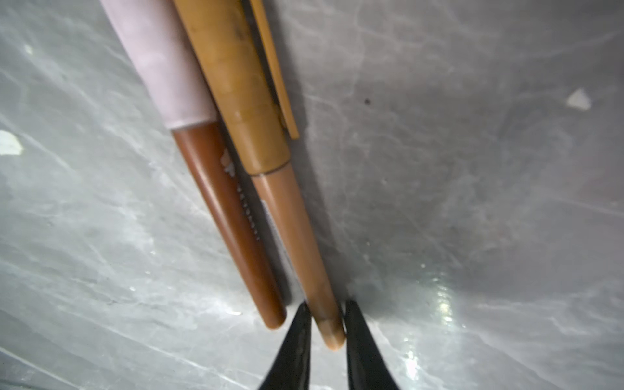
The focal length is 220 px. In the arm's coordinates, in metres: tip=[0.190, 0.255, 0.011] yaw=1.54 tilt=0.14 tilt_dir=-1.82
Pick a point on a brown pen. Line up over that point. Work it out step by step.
Brown pen: at (229, 216)
Going straight down, the gripper lands at: (324, 307)
Offset right in the picture ≈ -0.029 m
Offset up in the picture ≈ 0.049 m
Picture right, in the arm's axes = (cos(yaw), sin(yaw)) = (cos(1.54), sin(1.54)) = (0.031, 1.000)
Picture up, in the arm's axes = (-sin(yaw), cos(yaw)) = (-1.000, 0.031)
Move = offset right * picture right + offset up * picture up = -0.029 * (0.031, 1.000) + 0.049 * (-1.000, 0.031) = (-0.050, -0.027) m
Target = tip + move = (0.190, 0.255) + (-0.050, -0.027) = (0.140, 0.228) m
Distance to move = sqrt((-0.050)^2 + (-0.027)^2) = 0.057 m
Lined up before the move (within 0.02 m)? 0.057 >= 0.02, so no
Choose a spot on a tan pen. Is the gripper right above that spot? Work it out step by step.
Tan pen: at (293, 236)
Going straight down, the gripper lands at: (324, 307)
Offset right in the picture ≈ -0.008 m
Offset up in the picture ≈ 0.044 m
Picture right, in the arm's axes = (cos(yaw), sin(yaw)) = (cos(1.54), sin(1.54)) = (0.031, 1.000)
Picture up, in the arm's axes = (-sin(yaw), cos(yaw)) = (-1.000, 0.031)
Move = offset right * picture right + offset up * picture up = -0.008 * (0.031, 1.000) + 0.044 * (-1.000, 0.031) = (-0.044, -0.007) m
Target = tip + move = (0.190, 0.255) + (-0.044, -0.007) = (0.146, 0.248) m
Distance to move = sqrt((-0.044)^2 + (-0.007)^2) = 0.045 m
Lined up (within 0.02 m)? 0.045 >= 0.02, so no
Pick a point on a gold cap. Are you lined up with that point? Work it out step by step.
Gold cap: at (236, 84)
Going straight down, the gripper lands at: (324, 307)
Offset right in the picture ≈ -0.019 m
Offset up in the picture ≈ 0.084 m
Picture right, in the arm's axes = (cos(yaw), sin(yaw)) = (cos(1.54), sin(1.54)) = (0.031, 1.000)
Picture up, in the arm's axes = (-sin(yaw), cos(yaw)) = (-1.000, 0.031)
Move = offset right * picture right + offset up * picture up = -0.019 * (0.031, 1.000) + 0.084 * (-1.000, 0.031) = (-0.085, -0.016) m
Target = tip + move = (0.190, 0.255) + (-0.085, -0.016) = (0.105, 0.239) m
Distance to move = sqrt((-0.085)^2 + (-0.016)^2) = 0.086 m
Lined up (within 0.02 m)? 0.086 >= 0.02, so no
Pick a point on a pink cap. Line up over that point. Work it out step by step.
Pink cap: at (158, 57)
Going straight down, the gripper lands at: (324, 307)
Offset right in the picture ≈ -0.037 m
Offset up in the picture ≈ 0.090 m
Picture right, in the arm's axes = (cos(yaw), sin(yaw)) = (cos(1.54), sin(1.54)) = (0.031, 1.000)
Picture up, in the arm's axes = (-sin(yaw), cos(yaw)) = (-1.000, 0.031)
Move = offset right * picture right + offset up * picture up = -0.037 * (0.031, 1.000) + 0.090 * (-1.000, 0.031) = (-0.091, -0.034) m
Target = tip + move = (0.190, 0.255) + (-0.091, -0.034) = (0.099, 0.221) m
Distance to move = sqrt((-0.091)^2 + (-0.034)^2) = 0.097 m
Lined up before the move (within 0.02 m)? 0.097 >= 0.02, so no
